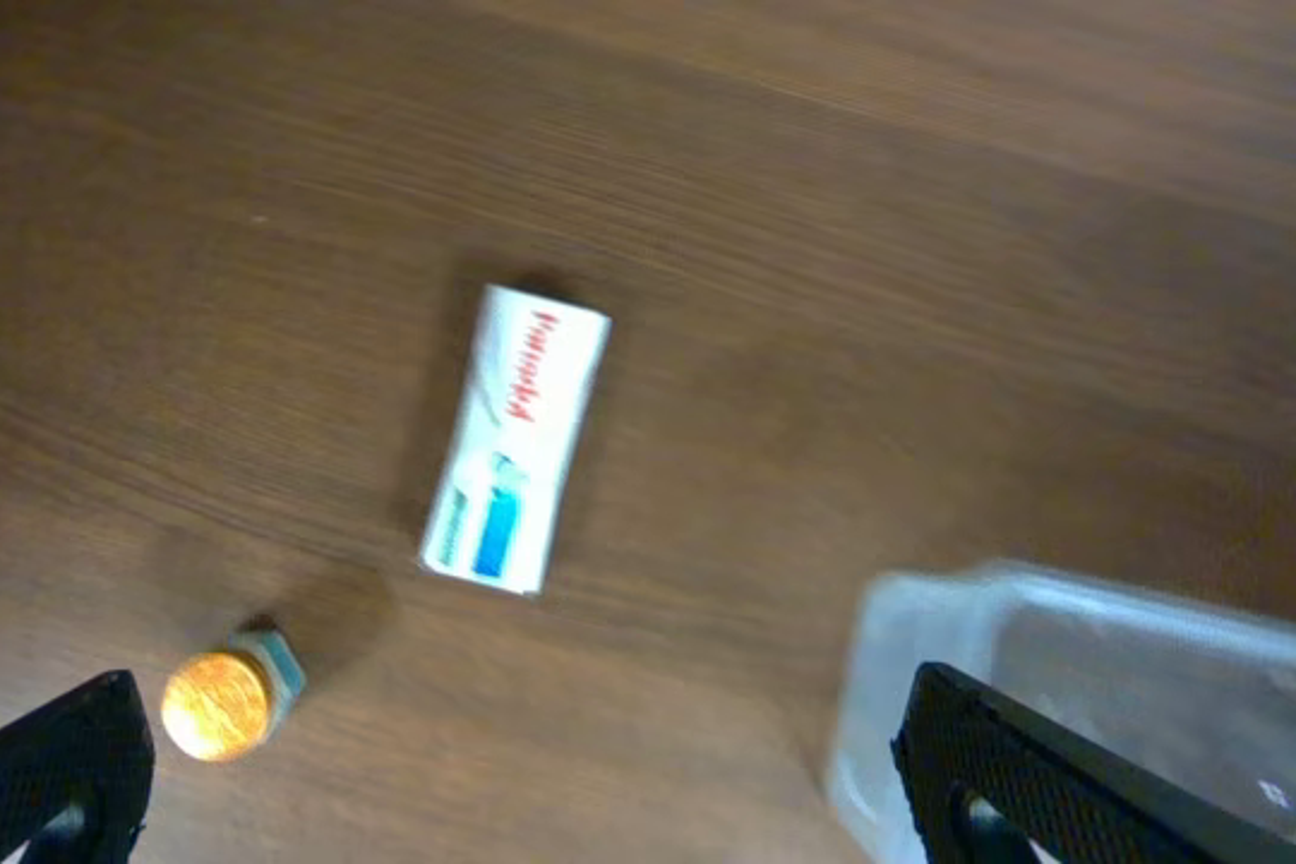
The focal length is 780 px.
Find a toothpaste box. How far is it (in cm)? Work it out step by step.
Position in the image: (538, 346)
Edge pixels: (475, 582), (549, 301)
Span in the image = √((549 − 475)² + (582 − 301)²) = 291 px
Real span ≈ 12.2 cm
Distance = focal length × real span ÷ span in the image = 780 × 12.2 ÷ 291 = 32.7 cm
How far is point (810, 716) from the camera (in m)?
0.349
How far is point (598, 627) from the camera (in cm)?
34.9
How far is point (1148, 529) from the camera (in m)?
0.363
